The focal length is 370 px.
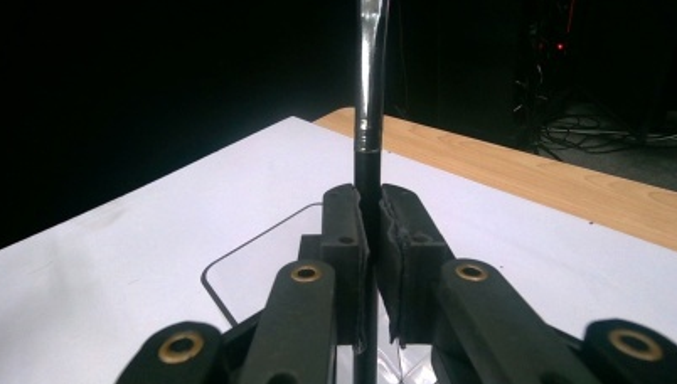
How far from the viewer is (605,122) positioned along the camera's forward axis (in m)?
1.75

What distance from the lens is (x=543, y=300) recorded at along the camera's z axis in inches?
8.70

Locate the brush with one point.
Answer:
[367,118]

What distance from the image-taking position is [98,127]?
0.65 meters

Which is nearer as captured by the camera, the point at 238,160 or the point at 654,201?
the point at 654,201

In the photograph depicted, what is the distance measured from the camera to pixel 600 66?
1.62 meters

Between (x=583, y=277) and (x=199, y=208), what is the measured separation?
0.34 meters

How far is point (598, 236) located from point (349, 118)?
0.37 m

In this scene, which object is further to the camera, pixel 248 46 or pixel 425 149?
pixel 248 46

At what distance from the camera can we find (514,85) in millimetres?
1494

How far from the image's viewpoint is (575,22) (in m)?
1.69

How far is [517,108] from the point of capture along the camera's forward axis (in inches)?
62.61

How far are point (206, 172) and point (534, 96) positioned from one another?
5.331 feet

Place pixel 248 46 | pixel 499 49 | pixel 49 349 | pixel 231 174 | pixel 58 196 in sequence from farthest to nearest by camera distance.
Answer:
pixel 499 49 → pixel 248 46 → pixel 58 196 → pixel 231 174 → pixel 49 349

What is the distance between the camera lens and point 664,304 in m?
0.21

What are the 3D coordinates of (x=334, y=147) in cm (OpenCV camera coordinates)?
(-0.5, -5.4, 44.4)

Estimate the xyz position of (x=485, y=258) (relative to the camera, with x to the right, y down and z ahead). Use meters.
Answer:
(0.103, 0.047, 0.256)

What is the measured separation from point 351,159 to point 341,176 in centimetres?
3.6
